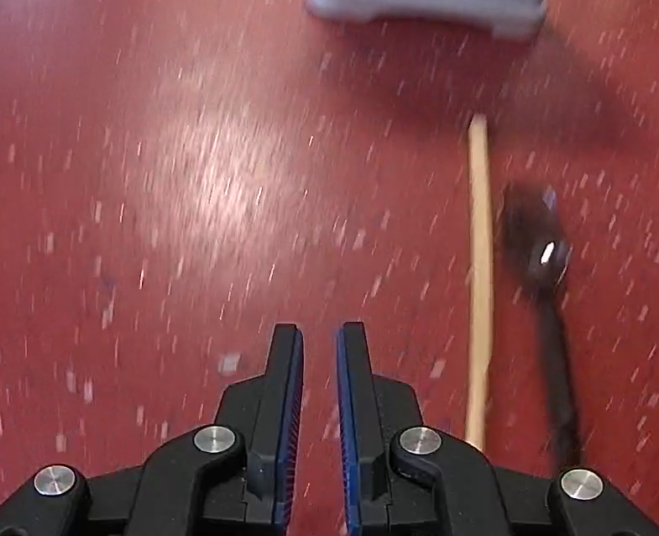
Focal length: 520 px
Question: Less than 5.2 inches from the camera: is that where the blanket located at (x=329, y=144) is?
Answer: Not in this picture

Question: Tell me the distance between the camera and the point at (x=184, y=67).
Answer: 9.3 inches

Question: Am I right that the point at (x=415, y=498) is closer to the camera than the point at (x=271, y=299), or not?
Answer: Yep

